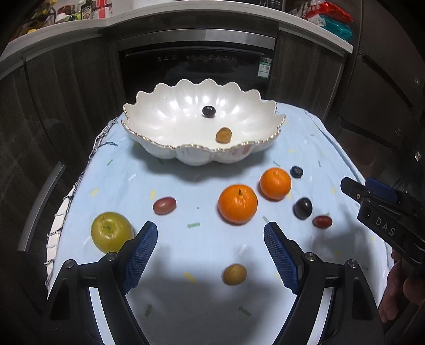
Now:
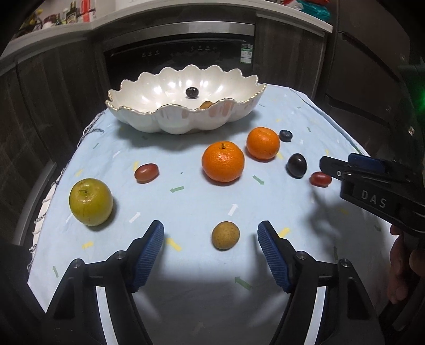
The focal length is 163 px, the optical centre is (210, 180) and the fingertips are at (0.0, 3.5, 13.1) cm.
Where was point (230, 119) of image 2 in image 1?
[249, 155]
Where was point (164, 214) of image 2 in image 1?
[180, 248]
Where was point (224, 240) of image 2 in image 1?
[233, 279]
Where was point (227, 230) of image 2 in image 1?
[237, 271]
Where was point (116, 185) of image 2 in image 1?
[134, 214]
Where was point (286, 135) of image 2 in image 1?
[297, 172]
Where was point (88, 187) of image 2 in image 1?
[111, 223]
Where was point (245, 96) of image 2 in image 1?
[262, 123]
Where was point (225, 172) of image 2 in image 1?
[239, 216]
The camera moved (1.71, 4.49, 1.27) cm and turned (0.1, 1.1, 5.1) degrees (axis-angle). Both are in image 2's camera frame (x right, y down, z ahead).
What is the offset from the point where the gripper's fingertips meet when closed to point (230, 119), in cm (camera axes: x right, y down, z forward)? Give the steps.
In image 1: (249, 155)
Lens distortion: too large to triangulate
Depth: about 22.1 cm
Right of the camera: about 3.0 cm
Down from the camera: about -8.9 cm
From the fingertips = (right, down, depth) - fingertips = (3.0, -8.9, 22.1) - (0.0, 3.5, 13.1) = (3.0, -12.4, 9.0) cm
Between the fingers? no
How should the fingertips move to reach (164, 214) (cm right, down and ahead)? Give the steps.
In image 1: (180, 248)
Lens distortion: too large to triangulate
Depth: about 15.0 cm
Right of the camera: about -4.4 cm
Down from the camera: about 3.2 cm
From the fingertips = (right, down, depth) - fingertips = (-4.4, 3.2, 15.0) - (0.0, 3.5, 13.1) = (-4.4, -0.3, 1.9) cm
Between the fingers? no
